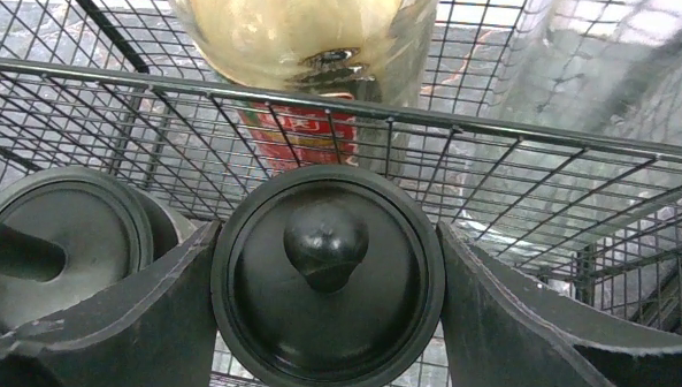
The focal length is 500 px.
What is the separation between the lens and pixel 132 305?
86 mm

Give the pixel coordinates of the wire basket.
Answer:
[541,144]

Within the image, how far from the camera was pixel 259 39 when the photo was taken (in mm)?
103

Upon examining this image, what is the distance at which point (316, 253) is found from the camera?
10.1 cm

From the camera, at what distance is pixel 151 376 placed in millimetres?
83

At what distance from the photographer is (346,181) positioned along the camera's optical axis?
0.411ft

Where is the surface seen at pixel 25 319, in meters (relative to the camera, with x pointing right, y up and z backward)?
(-0.091, -0.036, -0.142)

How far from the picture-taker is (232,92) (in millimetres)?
112

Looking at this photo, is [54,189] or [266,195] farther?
[54,189]

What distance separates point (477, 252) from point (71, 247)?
11.4 cm

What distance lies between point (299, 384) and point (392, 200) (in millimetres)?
49

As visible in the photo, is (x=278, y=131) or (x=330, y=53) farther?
(x=278, y=131)

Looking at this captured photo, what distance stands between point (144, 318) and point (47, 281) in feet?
0.269

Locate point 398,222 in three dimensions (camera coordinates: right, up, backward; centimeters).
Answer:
(1.4, -0.7, -12.4)

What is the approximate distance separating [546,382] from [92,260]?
4.97 inches

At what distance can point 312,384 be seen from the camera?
0.392 feet

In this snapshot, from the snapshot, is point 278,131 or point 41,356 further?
point 278,131

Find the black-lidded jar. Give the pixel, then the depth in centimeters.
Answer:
(324, 283), 11.4 centimeters

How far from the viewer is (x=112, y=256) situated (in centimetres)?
14.5
